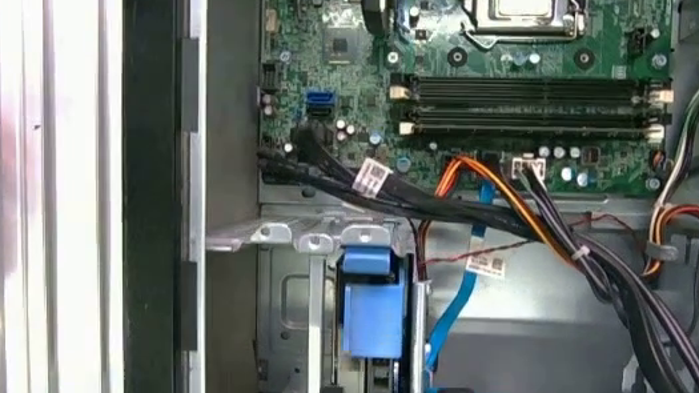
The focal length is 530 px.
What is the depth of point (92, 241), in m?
0.368
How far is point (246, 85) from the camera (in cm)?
29.8
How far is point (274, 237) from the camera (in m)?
0.191
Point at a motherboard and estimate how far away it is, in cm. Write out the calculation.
Position in the image: (485, 20)
Edge pixels: (264, 26), (671, 39)
Size in the image = √((671 − 264)² + (39 − 26)²) = 407 px
True size ≈ 24.5 cm
Distance from the camera = focal length × true size ÷ size in the image = 530 × 24.5 ÷ 407 = 31.9 cm
